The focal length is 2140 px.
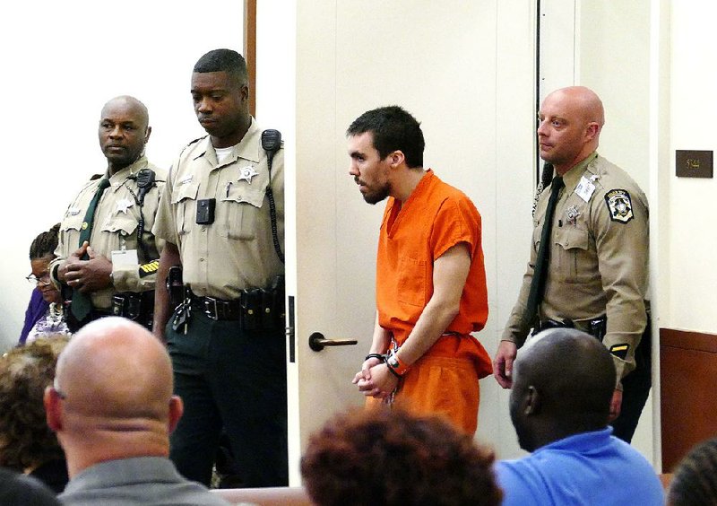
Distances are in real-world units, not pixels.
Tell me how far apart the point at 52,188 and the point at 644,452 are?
15.9 ft

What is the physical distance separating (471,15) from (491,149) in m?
0.48

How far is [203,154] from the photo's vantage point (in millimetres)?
7363

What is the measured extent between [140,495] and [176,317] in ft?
14.3

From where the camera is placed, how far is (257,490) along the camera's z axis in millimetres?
4590

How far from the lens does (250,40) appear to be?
10.1 m

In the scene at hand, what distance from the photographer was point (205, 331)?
23.0 feet

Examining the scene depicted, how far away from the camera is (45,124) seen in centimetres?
1191

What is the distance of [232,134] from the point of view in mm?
7273

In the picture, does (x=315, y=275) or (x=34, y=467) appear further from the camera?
(x=315, y=275)

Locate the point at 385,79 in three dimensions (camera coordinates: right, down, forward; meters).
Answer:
(0.09, -0.58, 7.18)

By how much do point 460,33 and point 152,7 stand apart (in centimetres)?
390

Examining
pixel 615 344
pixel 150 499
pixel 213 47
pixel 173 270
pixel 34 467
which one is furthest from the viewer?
pixel 213 47

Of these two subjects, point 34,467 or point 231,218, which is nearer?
point 34,467

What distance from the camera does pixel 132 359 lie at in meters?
3.20

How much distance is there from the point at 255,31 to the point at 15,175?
258 cm

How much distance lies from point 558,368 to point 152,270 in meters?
4.58

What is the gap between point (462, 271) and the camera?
6.37 meters

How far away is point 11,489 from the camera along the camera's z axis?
2.32 metres

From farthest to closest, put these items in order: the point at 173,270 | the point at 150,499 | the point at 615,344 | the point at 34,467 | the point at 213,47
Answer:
the point at 213,47 → the point at 173,270 → the point at 615,344 → the point at 34,467 → the point at 150,499

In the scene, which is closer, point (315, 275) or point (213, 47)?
point (315, 275)

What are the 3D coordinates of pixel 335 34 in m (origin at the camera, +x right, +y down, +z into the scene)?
(-0.07, -0.71, 6.91)

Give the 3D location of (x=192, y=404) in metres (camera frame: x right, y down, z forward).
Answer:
(-0.55, 0.50, 7.05)
